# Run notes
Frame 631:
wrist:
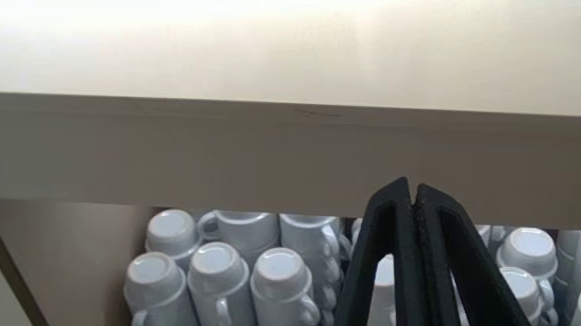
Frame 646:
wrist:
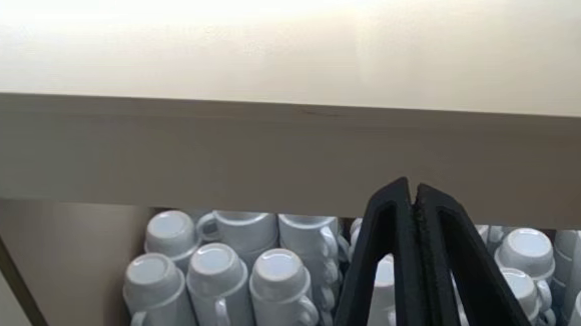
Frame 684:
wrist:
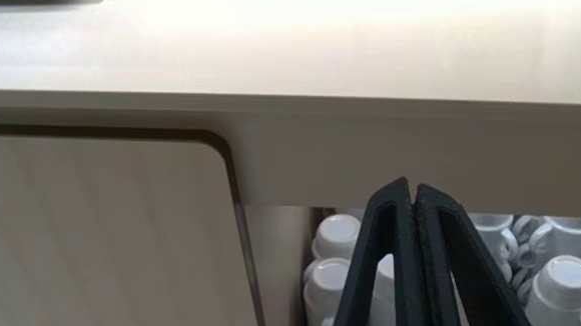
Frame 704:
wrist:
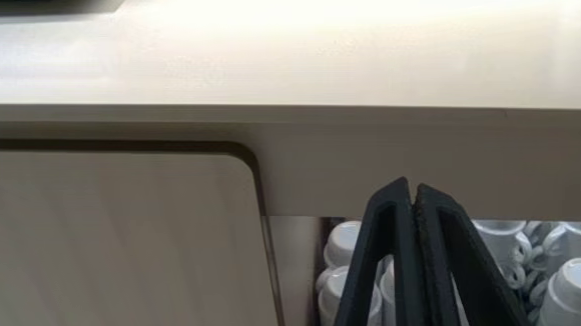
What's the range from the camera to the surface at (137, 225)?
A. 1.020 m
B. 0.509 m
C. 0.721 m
B.
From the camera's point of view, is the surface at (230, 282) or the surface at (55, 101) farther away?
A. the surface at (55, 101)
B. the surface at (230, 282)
B.
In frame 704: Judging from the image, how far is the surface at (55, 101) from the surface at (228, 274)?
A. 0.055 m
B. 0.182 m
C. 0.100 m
B.
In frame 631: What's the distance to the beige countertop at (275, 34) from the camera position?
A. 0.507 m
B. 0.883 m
A.
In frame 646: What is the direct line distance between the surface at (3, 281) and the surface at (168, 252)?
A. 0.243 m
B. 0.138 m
A.
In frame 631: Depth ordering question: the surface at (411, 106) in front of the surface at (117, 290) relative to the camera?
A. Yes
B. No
A.
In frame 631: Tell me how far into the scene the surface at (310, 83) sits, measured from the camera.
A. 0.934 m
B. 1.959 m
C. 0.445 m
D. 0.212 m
C.
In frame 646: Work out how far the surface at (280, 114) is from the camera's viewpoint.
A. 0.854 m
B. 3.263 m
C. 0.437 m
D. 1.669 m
C.
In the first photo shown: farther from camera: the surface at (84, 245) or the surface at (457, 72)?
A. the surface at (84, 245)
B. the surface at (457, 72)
A.
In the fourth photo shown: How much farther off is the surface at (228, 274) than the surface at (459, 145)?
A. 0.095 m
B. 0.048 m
A.
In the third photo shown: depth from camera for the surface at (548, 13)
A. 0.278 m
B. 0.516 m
B.
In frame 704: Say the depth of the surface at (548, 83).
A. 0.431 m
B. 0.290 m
A.
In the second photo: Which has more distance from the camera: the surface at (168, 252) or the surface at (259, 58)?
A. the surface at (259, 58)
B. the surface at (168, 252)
B.
